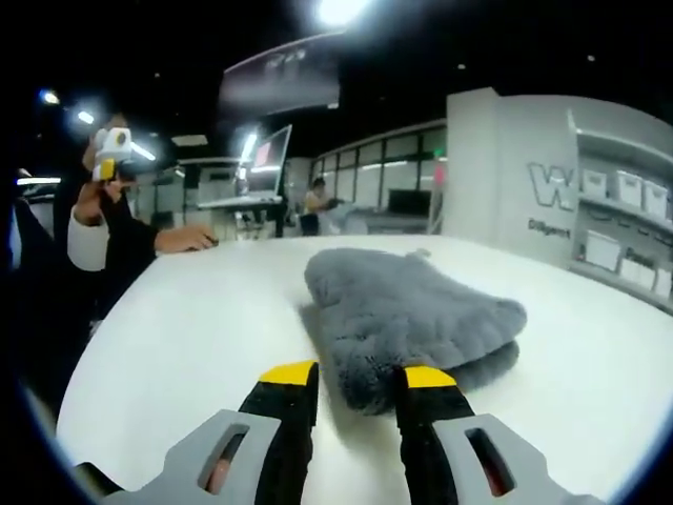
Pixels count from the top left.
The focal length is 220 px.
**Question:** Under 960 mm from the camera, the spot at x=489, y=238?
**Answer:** No.

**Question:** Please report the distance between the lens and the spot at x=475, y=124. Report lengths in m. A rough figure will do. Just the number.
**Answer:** 1.98

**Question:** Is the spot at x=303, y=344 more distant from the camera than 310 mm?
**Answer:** No.

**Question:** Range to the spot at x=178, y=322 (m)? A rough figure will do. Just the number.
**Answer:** 0.19

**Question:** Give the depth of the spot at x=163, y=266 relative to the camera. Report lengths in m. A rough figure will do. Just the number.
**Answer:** 0.35

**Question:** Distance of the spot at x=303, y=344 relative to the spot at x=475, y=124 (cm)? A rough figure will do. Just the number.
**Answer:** 290

